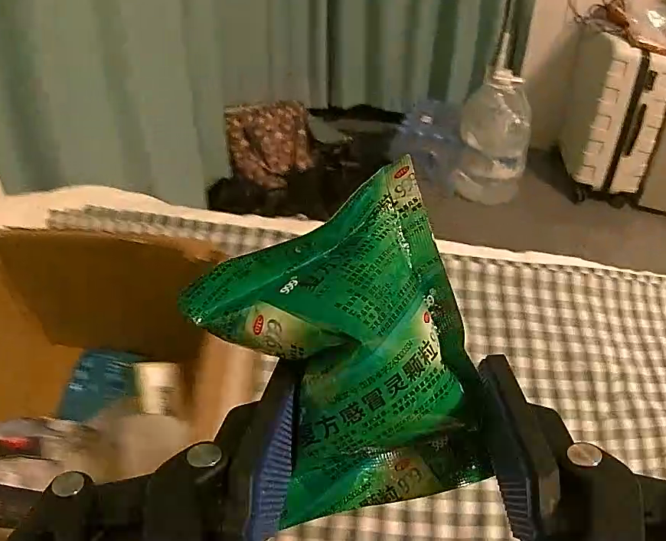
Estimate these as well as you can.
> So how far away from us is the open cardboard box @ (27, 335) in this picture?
0.35 meters
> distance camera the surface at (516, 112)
1.35 meters
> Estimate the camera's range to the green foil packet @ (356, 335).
0.10 meters
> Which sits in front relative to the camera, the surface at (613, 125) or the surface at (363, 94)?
the surface at (613, 125)
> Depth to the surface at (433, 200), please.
1.58 meters
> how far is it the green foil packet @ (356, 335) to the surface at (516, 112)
1.47 meters
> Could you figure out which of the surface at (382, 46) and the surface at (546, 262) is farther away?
the surface at (382, 46)
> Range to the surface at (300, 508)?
0.10 meters
